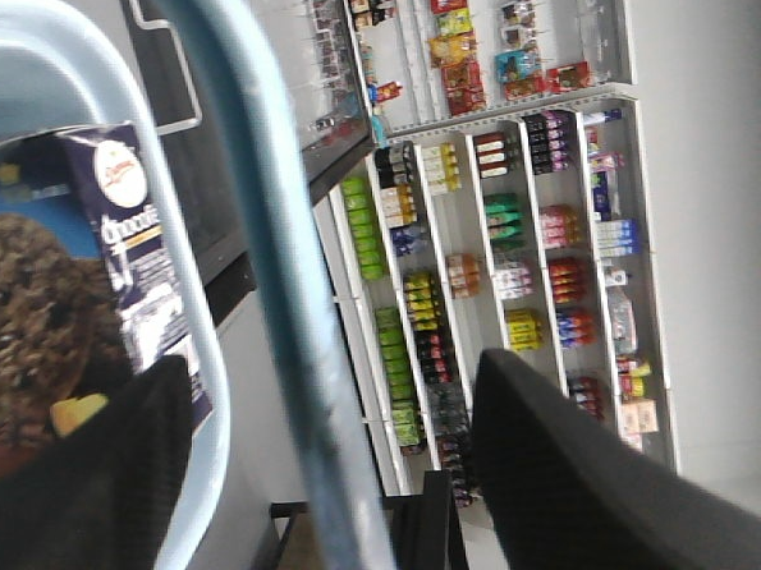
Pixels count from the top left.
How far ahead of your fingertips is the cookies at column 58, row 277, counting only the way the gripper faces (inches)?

I'd say 3.6 inches.

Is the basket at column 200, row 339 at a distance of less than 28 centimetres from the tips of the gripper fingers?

Yes.

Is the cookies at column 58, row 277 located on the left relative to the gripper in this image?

Yes.

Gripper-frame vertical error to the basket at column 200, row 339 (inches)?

Move the gripper 2.3 inches down.

